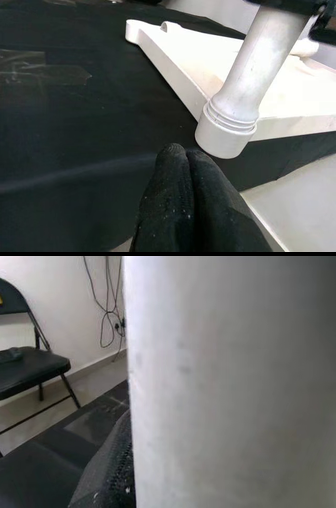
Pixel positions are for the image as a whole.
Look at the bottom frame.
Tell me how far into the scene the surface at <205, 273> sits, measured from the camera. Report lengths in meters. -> Somewhere near 0.047m.
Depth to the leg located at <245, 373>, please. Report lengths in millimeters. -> Approximately 51mm.
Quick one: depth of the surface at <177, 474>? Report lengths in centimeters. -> 6.3cm, roughly.
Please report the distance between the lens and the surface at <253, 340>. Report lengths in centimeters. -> The camera is 4.9cm from the surface at <253, 340>.
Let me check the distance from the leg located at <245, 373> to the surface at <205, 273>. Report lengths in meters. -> About 0.021m, straight-line.
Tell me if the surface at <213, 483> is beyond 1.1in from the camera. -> Yep
